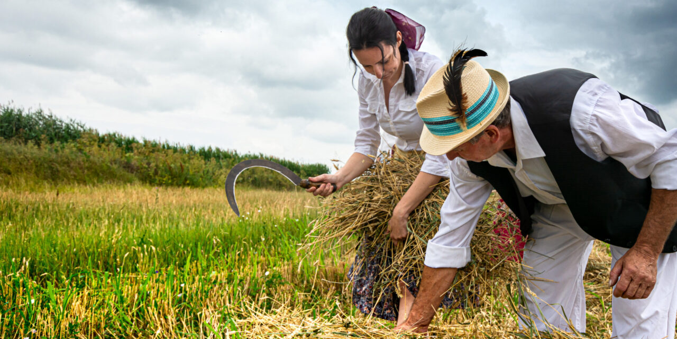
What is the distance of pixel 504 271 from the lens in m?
2.57

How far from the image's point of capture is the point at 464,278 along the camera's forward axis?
2424 mm

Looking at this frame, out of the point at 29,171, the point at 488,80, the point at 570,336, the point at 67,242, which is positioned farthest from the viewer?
the point at 29,171

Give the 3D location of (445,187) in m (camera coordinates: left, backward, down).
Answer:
(-0.62, -2.57, 0.11)

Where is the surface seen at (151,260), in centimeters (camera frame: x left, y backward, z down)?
(162, -387, 79)

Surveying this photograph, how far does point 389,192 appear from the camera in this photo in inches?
108

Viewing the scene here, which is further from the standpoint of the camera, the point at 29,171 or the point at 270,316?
the point at 29,171

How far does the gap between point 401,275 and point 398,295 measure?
118mm

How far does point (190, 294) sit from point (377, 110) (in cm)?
177

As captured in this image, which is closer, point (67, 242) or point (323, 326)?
point (323, 326)

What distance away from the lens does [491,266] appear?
8.38ft

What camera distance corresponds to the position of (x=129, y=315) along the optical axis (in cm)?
281

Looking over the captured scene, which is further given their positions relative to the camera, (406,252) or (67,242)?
(67,242)

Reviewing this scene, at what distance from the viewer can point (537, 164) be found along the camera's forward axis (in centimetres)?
198

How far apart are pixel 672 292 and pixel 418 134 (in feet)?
4.80

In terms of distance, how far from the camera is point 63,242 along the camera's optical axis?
3.90m

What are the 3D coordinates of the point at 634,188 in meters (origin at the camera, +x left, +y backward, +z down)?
(-1.24, -1.86, 0.08)

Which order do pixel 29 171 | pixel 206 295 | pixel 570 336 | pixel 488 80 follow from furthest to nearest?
1. pixel 29 171
2. pixel 206 295
3. pixel 570 336
4. pixel 488 80

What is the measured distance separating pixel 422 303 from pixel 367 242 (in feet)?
2.19

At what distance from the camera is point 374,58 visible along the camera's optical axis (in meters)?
2.40

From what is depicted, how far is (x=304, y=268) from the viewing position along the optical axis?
3689 mm

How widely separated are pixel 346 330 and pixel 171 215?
14.6 feet

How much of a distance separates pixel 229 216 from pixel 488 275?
4143mm
